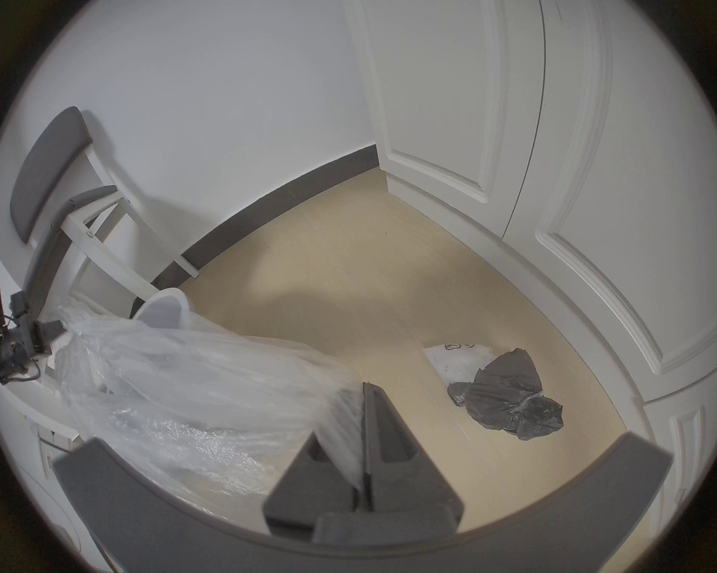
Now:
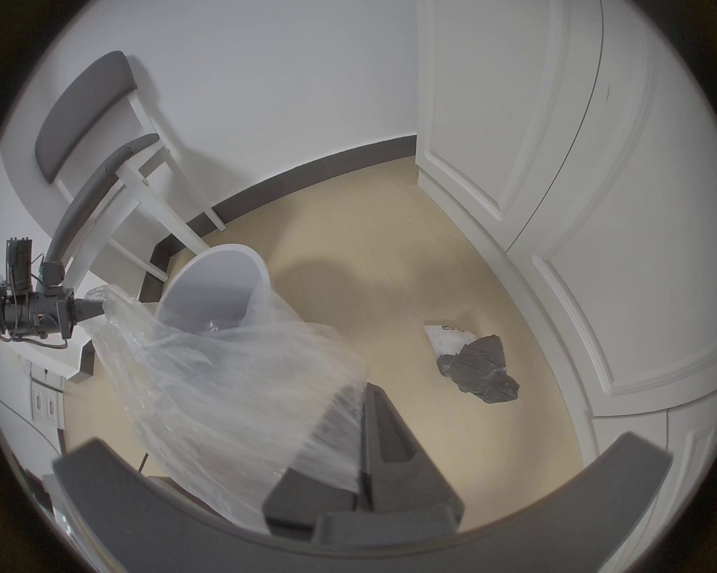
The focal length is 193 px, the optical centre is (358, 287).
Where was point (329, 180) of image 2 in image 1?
[298, 206]
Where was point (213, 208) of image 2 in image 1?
[183, 255]
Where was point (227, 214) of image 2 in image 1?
[199, 259]
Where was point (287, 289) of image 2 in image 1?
[260, 331]
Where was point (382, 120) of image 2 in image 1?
[340, 134]
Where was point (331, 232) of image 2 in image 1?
[302, 260]
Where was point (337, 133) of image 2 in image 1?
[296, 156]
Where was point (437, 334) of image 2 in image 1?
[440, 358]
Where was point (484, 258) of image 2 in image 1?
[478, 253]
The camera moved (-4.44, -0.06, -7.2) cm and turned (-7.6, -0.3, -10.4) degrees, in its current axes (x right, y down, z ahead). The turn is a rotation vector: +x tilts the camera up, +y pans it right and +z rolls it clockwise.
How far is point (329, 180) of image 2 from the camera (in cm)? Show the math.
In image 1: (298, 206)
Lens distortion: too large to triangulate
Depth by eye ≈ 69.4 cm
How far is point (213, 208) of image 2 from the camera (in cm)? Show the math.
In image 1: (183, 255)
Lens distortion: too large to triangulate
Depth by eye ≈ 59.2 cm
